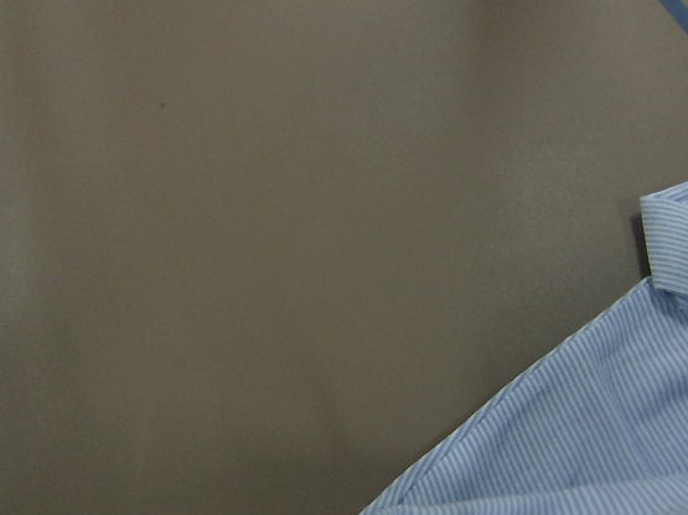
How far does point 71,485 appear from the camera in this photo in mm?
237

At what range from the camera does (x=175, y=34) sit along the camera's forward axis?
0.34m

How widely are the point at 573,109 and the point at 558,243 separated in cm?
7.6

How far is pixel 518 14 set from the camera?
322 millimetres

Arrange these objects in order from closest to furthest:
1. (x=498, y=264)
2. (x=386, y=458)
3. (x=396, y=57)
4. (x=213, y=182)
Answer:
1. (x=386, y=458)
2. (x=498, y=264)
3. (x=213, y=182)
4. (x=396, y=57)

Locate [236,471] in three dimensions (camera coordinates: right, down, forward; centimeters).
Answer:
(-4.4, 8.8, 23.4)

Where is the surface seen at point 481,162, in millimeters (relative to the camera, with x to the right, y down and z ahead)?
(67, -46, 285)

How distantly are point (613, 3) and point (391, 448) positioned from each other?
0.27 metres

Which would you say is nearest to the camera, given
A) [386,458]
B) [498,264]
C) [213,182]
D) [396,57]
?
[386,458]

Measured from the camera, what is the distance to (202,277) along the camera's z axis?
0.27 m

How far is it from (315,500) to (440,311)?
0.311 ft

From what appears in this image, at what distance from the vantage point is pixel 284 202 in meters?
0.28

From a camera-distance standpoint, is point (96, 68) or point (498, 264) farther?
point (96, 68)

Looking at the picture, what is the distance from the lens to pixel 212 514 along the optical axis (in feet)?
0.75

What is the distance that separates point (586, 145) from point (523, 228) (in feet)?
0.18

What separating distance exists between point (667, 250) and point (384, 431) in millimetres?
142

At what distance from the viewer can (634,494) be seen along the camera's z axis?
0.667 feet

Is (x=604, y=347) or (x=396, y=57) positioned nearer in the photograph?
(x=604, y=347)

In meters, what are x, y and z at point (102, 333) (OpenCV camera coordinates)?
(-0.113, 0.036, 0.265)

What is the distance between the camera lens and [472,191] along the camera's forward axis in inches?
10.96

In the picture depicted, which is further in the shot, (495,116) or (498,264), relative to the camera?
(495,116)

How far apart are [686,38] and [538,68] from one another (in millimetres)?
78

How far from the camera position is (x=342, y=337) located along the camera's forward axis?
253 millimetres
